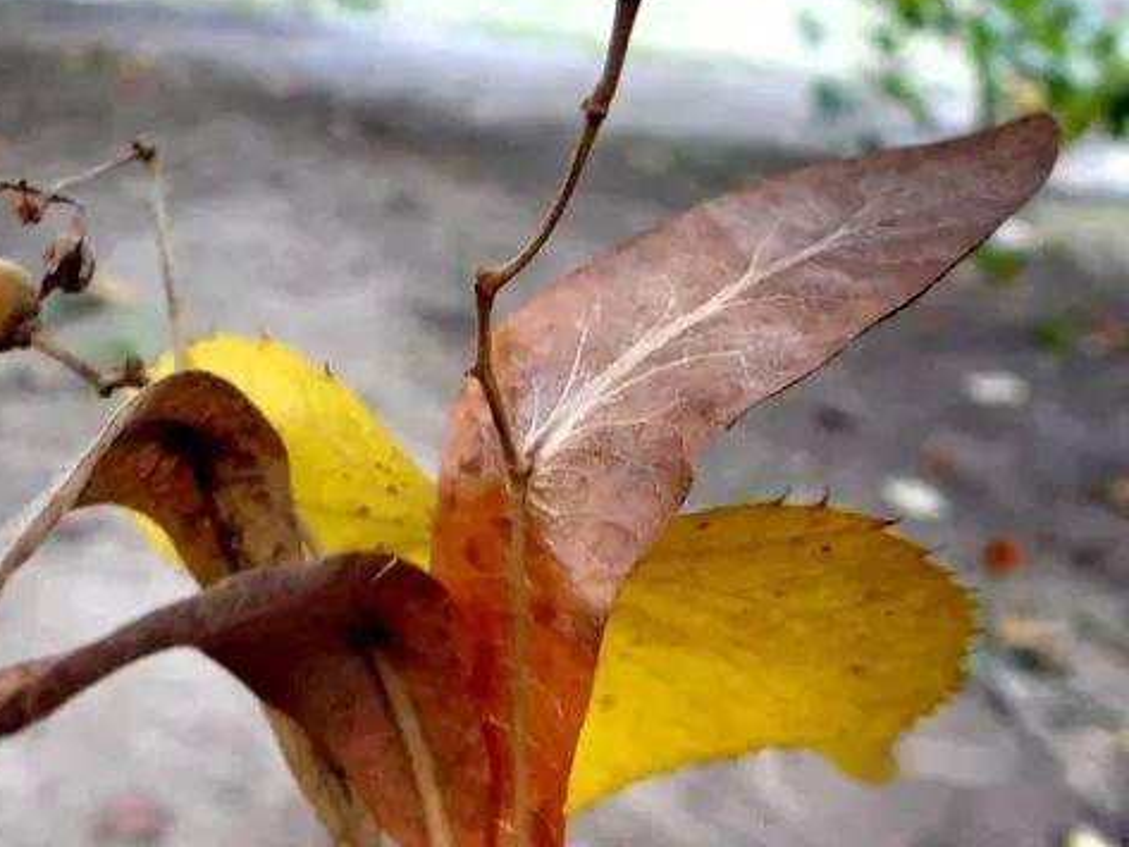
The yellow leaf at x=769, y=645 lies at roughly 6.0in from the camera.
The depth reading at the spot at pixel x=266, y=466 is 5.6in.
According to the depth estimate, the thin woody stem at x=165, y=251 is 5.9in from the camera.
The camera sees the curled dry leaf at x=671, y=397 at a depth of 5.4in.
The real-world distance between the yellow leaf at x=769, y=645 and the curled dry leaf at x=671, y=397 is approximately 0.9in.
